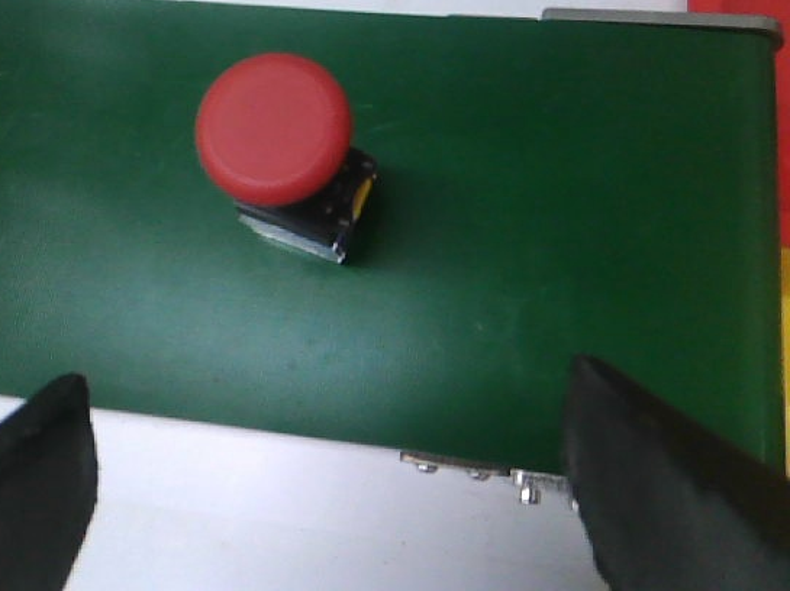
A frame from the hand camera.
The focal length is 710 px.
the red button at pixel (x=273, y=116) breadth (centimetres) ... 3.7
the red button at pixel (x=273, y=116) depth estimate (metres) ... 0.169
